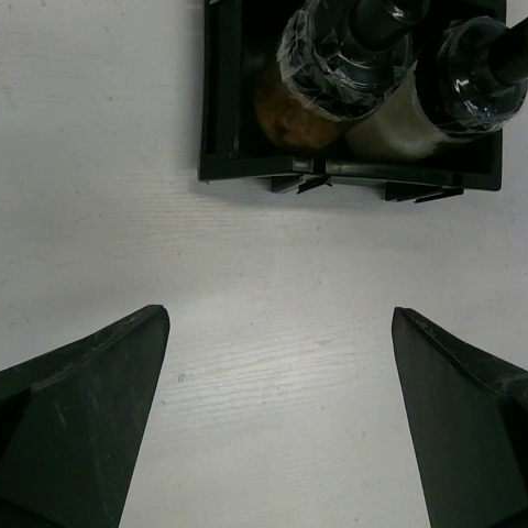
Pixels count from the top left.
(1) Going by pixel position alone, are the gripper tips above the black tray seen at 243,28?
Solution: no
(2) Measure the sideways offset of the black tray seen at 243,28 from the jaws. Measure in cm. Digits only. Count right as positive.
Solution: -2.5
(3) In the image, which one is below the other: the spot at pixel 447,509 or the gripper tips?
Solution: the spot at pixel 447,509
